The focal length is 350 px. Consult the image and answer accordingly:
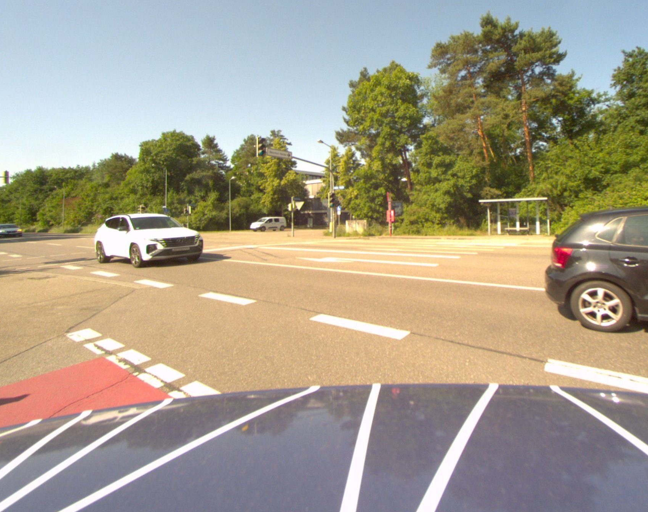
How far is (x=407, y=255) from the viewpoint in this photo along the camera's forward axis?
11.7 metres

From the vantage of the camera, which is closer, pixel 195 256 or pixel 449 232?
pixel 195 256

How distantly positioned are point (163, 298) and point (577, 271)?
726cm

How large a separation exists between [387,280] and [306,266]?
353 cm

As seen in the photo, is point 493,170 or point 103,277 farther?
point 493,170

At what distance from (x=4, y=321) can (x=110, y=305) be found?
54.8 inches

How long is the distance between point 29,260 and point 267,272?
12589mm

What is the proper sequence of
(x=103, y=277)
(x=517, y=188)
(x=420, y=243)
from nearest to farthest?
(x=103, y=277) < (x=420, y=243) < (x=517, y=188)

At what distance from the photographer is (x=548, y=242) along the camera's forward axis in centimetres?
382

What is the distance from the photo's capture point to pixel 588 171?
1941cm

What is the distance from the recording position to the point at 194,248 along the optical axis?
11804 mm

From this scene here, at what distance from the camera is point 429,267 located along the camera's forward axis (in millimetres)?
8925

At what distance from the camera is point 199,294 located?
308 inches

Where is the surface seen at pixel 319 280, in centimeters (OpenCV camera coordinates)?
(-4, 55, 835)

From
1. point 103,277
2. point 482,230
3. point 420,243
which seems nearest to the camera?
point 103,277

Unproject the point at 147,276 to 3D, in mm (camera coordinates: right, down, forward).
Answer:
(-4659, 483, 10445)

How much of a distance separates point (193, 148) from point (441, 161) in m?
46.8

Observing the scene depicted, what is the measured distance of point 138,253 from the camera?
11.0 m

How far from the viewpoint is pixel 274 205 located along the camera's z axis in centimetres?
5386

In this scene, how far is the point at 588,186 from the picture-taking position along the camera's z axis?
20203 millimetres

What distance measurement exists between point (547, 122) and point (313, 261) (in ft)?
101

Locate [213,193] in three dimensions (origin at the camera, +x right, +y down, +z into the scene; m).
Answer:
(-14.94, -8.96, 50.93)

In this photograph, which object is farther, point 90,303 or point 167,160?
point 167,160
